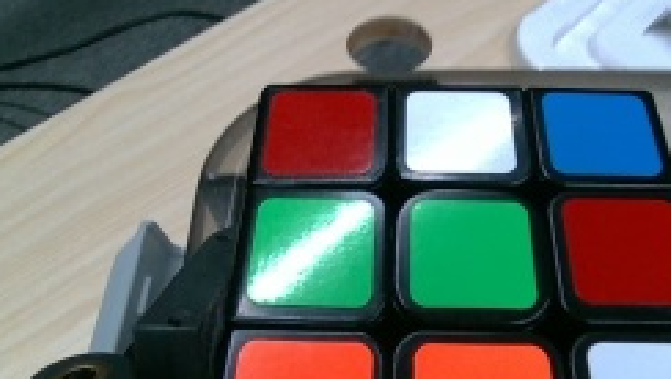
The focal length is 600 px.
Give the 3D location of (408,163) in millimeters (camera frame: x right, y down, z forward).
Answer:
(11, -4, 85)

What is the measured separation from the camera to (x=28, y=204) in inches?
11.98

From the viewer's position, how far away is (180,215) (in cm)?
29.3

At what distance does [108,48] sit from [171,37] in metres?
0.133

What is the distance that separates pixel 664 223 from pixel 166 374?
0.219ft

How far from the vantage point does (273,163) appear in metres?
0.087

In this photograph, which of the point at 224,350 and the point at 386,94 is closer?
the point at 224,350

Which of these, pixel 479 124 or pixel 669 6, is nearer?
pixel 479 124

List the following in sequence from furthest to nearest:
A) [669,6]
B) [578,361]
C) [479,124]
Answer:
[669,6]
[479,124]
[578,361]

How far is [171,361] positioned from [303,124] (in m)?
0.039

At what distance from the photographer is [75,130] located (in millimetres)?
332

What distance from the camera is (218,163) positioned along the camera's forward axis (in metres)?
0.135

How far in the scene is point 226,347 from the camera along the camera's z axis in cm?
7.2

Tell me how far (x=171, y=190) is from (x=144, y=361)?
237mm

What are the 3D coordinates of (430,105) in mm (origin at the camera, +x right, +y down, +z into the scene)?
(15, -13, 92)

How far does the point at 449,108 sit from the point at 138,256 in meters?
0.089

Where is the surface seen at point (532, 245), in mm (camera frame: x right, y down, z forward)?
(26, 7, 76)

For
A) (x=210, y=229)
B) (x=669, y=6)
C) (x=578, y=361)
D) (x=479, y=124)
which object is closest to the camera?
(x=578, y=361)

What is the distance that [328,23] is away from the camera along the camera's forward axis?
36.8 centimetres

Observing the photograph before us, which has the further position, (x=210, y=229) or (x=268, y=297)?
(x=210, y=229)

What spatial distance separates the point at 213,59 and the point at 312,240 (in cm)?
29.7

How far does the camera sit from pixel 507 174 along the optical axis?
0.083m

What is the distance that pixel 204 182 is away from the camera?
5.07 inches
